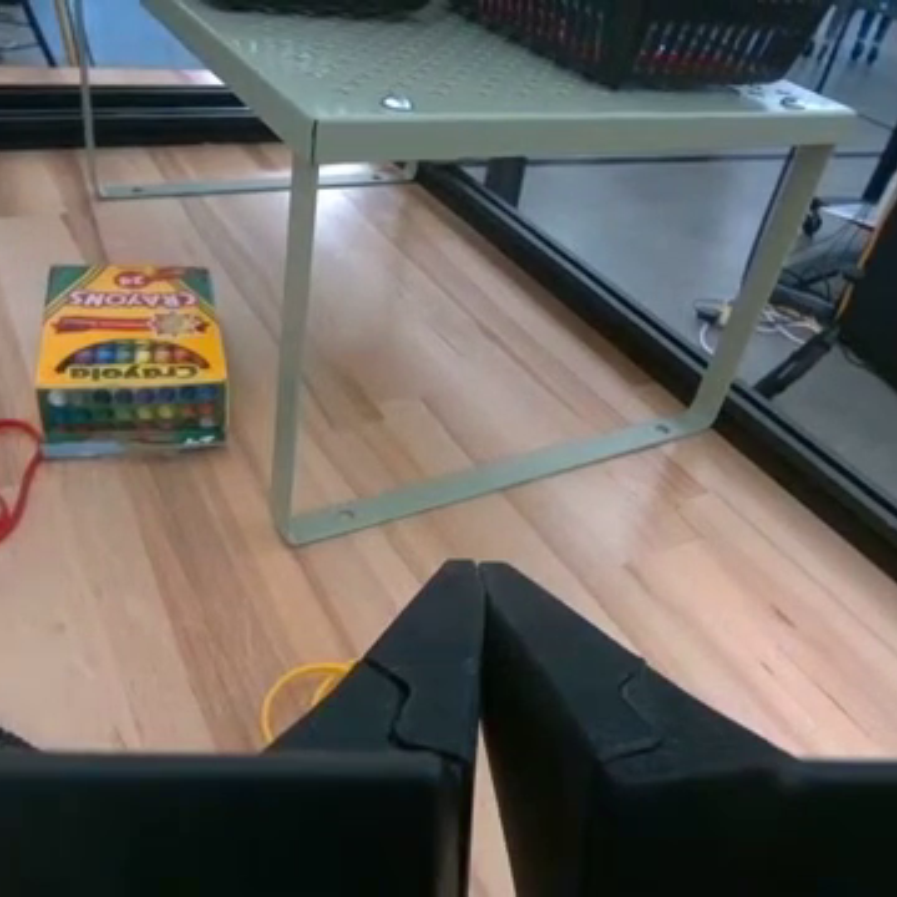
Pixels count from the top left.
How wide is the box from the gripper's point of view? 72 mm
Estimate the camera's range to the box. 316 mm
